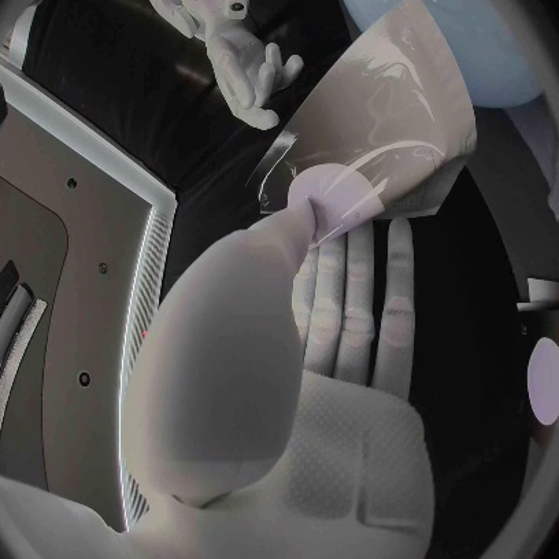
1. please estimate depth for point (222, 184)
~119.0cm
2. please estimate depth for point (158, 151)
~117.9cm
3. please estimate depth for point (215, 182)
~124.0cm
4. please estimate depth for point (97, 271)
~87.7cm
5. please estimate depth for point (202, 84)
~87.3cm
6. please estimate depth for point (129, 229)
~112.2cm
